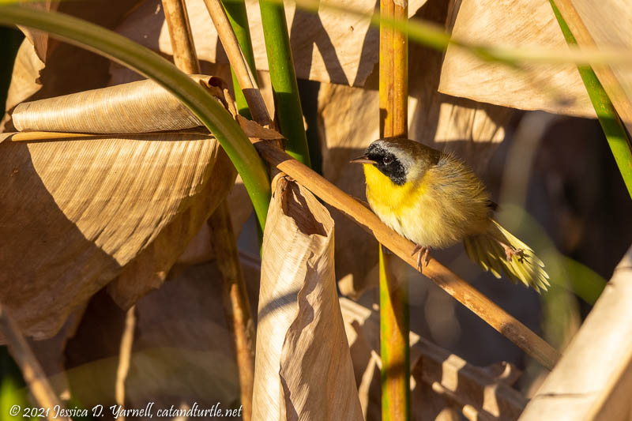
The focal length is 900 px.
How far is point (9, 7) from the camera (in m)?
0.329
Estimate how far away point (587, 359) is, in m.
0.325
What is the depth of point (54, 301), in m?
0.563
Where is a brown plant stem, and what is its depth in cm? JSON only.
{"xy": [406, 254], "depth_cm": 46.8}
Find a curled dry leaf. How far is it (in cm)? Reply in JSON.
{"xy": [300, 317], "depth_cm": 43.4}
